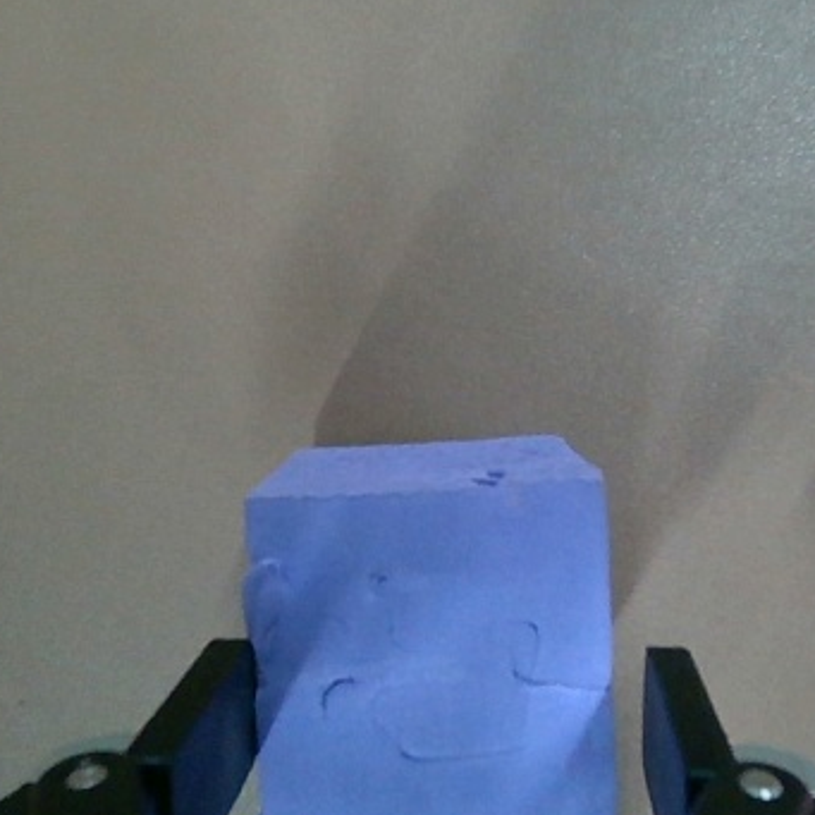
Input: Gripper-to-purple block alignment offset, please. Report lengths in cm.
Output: Left by 0.3 cm, up by 1.4 cm
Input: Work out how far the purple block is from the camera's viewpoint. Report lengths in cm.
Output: 14.9 cm
